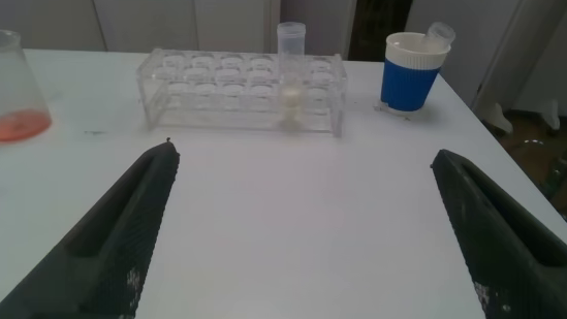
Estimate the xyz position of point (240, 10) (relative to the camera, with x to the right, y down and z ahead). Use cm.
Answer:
(-14.3, -48.8, 111.4)

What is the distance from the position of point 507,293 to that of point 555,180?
121.2cm

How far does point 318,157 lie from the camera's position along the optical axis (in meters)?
0.382

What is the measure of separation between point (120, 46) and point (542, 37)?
6.168 feet

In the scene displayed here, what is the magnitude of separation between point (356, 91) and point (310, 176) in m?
0.220

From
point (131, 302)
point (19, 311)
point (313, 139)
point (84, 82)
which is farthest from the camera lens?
point (84, 82)

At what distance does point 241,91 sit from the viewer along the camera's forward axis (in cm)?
39.5

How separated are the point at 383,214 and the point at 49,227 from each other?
0.303 m

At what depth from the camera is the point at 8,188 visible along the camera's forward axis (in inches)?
12.75

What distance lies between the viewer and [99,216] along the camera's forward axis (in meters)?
0.084

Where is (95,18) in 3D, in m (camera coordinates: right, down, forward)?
(-0.746, -0.561, 1.326)

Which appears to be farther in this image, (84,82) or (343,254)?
(84,82)

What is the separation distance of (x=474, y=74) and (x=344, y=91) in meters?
1.405

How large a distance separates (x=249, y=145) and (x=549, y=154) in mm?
1772

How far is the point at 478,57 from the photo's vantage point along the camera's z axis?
1.469 m

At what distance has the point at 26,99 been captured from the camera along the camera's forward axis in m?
0.377

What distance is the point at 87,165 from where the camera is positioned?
35.6 centimetres

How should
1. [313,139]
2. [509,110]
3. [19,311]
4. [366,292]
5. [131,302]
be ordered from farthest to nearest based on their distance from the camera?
[509,110] → [313,139] → [366,292] → [131,302] → [19,311]

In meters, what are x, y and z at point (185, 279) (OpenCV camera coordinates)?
(-0.076, 0.093, 0.255)

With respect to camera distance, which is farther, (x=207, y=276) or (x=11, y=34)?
(x=11, y=34)

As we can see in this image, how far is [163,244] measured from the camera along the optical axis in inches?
11.00

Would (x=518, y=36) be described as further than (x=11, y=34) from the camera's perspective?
Yes

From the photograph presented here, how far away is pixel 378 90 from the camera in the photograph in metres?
0.525
